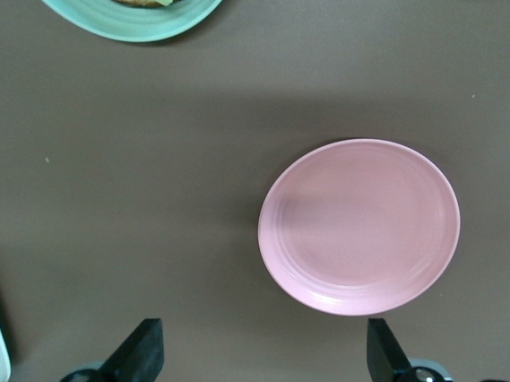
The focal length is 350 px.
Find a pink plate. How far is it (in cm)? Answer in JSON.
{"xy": [359, 220], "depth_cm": 36.2}
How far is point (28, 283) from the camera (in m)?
0.411
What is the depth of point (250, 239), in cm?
37.9
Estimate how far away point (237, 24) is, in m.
0.296
